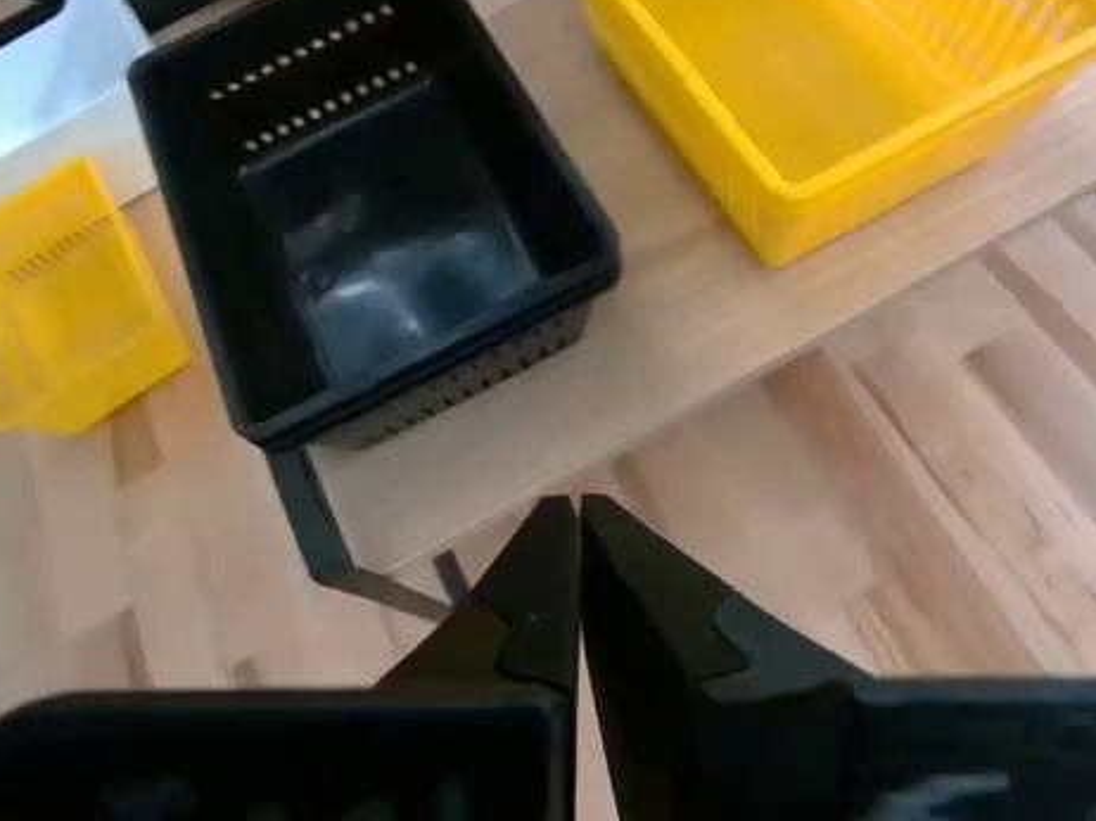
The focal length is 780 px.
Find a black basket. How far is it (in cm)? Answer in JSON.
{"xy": [366, 205], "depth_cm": 28.7}
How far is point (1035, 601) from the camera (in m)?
0.341
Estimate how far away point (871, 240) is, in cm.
26.1
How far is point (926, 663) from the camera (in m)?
0.341
